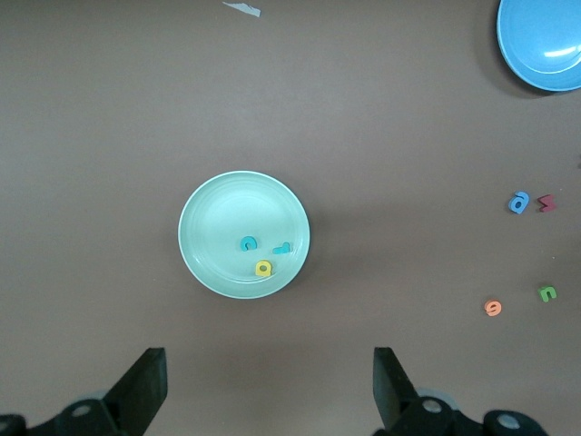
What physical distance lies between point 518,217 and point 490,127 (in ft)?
0.501

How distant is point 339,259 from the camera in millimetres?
567

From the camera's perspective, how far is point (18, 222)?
543mm

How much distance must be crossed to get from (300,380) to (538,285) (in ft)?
1.419

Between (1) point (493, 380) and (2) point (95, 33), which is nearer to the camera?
(2) point (95, 33)

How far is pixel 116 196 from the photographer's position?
54.0cm

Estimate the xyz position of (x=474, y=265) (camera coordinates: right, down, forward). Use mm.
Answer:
(298, 72, 576)

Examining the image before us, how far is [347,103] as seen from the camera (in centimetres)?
52.4

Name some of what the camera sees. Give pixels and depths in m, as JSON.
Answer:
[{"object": "green plate", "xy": [212, 228], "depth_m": 0.549}]

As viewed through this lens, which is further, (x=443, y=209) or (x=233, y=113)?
(x=443, y=209)

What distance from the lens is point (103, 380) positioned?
23.47 inches

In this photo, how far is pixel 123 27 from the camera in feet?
1.628

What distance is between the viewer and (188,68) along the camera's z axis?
1.668 ft

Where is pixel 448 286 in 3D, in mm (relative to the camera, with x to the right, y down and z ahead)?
(256, 107, 581)

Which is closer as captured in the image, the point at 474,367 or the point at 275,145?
the point at 275,145

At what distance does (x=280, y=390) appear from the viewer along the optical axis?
609 millimetres

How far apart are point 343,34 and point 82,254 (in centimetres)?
52.3

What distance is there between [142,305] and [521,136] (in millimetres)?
658
